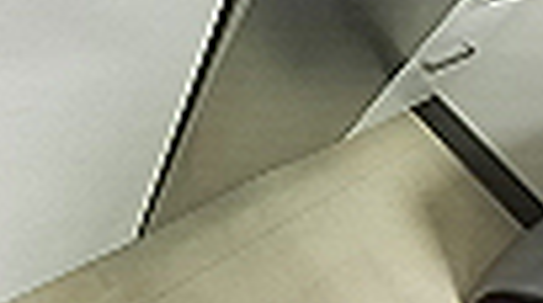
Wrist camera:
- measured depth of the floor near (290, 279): 1.12 m.
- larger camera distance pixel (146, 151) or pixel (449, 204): Pixel (449, 204).
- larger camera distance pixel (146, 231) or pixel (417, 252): Pixel (417, 252).
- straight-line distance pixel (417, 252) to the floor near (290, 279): 0.41 m.
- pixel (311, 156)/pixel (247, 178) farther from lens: Pixel (311, 156).
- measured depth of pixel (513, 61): 1.40 m.
